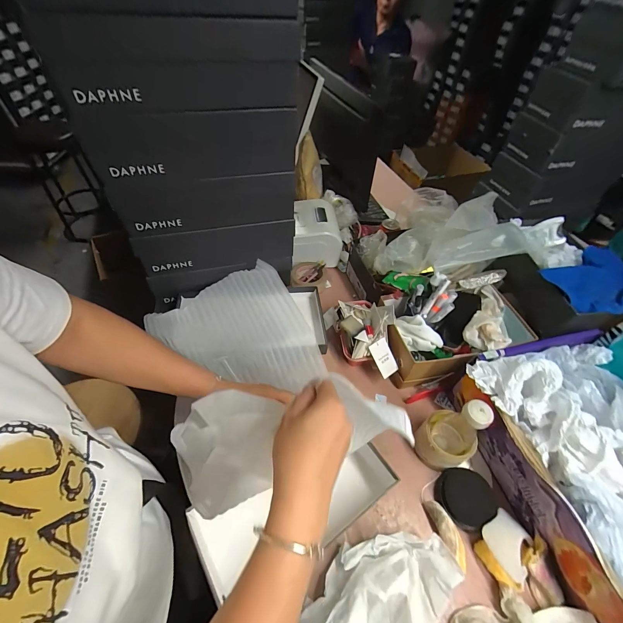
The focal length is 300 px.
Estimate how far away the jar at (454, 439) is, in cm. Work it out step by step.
Opposite edges: (418, 427), (488, 427)
True size ≈ 12.0 cm
Apparent size = 488 − 418 = 70 px
Distance = focal length × true size ÷ apparent size = 300 × 12.0 ÷ 70 = 51.4 cm
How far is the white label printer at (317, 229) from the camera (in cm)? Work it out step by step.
Opposite edges: (317, 199), (317, 262)
True size ≈ 18.8 cm
Apparent size = 262 − 199 = 63 px
Distance = focal length × true size ÷ apparent size = 300 × 18.8 ÷ 63 = 89.5 cm
